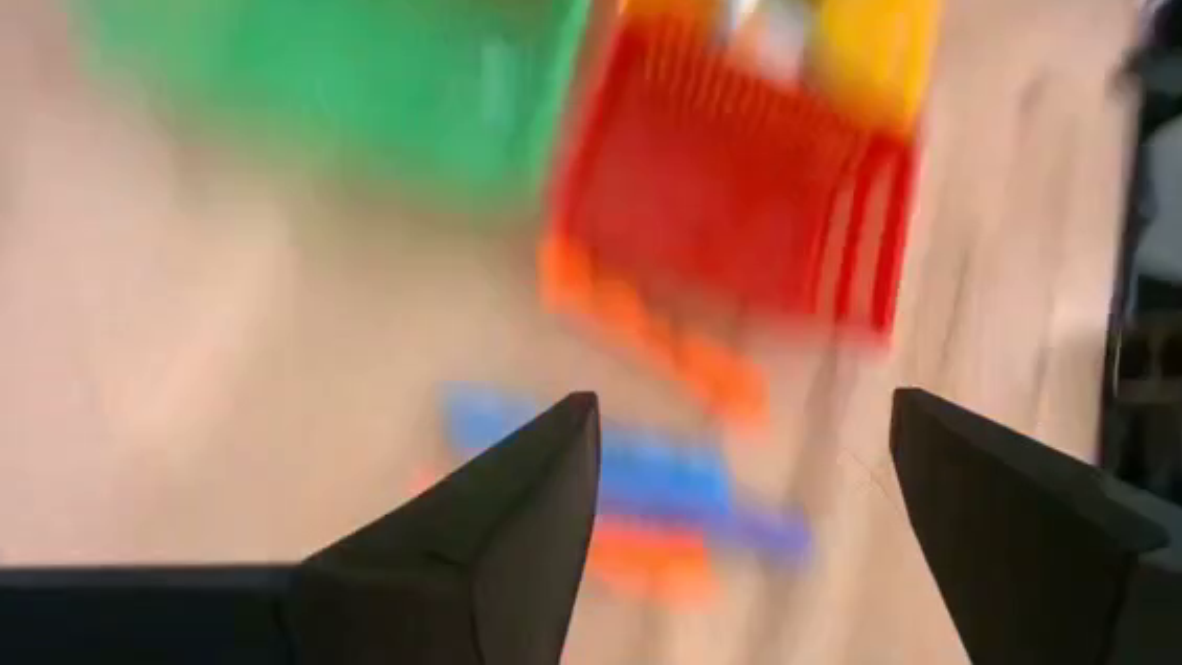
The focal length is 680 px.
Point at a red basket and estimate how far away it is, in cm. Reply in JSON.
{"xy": [737, 191], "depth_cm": 32.9}
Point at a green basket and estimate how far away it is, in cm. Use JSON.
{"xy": [369, 34], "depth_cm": 28.6}
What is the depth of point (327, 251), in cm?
26.3
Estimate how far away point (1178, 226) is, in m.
0.45
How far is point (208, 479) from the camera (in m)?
0.23
